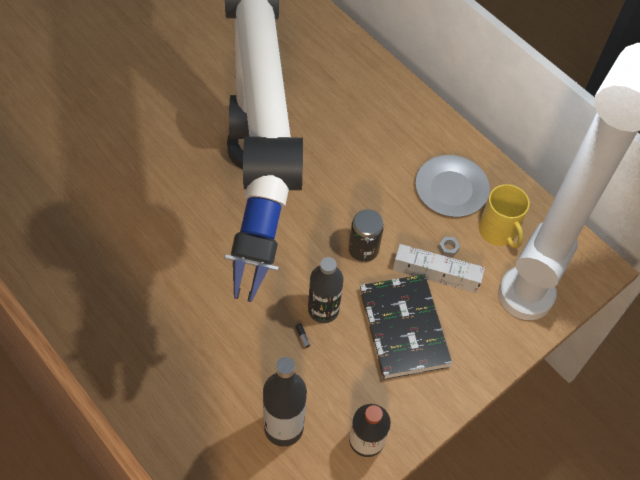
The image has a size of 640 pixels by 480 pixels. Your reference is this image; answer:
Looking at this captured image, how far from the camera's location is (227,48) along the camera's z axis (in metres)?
2.19

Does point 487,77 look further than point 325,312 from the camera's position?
Yes

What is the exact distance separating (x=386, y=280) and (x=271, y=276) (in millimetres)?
241

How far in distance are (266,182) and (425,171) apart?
579 mm

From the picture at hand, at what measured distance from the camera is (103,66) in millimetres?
2148

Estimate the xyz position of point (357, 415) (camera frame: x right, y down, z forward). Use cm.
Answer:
(6.7, 31.6, 161.8)

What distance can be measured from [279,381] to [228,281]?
1.411 ft

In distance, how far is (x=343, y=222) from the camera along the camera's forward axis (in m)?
1.95

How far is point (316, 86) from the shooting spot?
214.5 cm

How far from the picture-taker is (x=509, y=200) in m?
1.93

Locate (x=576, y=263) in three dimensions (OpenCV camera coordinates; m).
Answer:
(0.549, 0.050, 1.926)

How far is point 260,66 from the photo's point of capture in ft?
5.35

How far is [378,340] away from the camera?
1.79 m

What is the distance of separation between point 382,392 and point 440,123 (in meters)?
0.69

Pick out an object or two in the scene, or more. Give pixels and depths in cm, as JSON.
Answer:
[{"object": "jar", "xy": [366, 235], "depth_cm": 181.1}, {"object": "nut", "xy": [449, 242], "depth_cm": 192.8}]

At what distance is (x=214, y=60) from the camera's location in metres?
2.17

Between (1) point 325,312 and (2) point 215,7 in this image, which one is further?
(2) point 215,7

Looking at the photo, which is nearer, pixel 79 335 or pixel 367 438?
pixel 367 438
